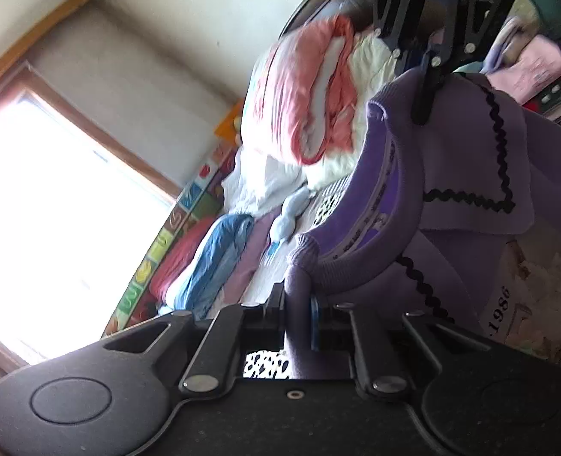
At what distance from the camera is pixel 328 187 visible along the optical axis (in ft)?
3.994

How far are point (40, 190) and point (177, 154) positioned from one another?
34.95 inches

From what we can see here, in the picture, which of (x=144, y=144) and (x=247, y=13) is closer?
(x=247, y=13)

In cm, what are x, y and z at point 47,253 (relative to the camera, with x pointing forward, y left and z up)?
(143.8, 131.2, -15.8)

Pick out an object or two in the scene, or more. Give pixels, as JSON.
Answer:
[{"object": "purple sweatshirt", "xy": [458, 214]}]

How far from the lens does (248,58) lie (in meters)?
1.646

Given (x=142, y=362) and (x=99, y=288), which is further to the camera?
(x=99, y=288)

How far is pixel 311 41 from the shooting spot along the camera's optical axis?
3.343ft

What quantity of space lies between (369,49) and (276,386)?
112.6 centimetres

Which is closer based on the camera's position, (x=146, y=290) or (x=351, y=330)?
(x=351, y=330)

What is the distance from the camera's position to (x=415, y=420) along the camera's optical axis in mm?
49

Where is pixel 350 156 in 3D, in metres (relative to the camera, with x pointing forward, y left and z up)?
(1.090, -0.246, 0.253)

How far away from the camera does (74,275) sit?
1502 millimetres

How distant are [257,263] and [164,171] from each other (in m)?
0.863

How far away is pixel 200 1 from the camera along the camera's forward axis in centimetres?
138.3

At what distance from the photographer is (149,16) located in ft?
5.203

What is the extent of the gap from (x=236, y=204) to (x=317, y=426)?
1.634 m

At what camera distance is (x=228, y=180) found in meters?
1.751
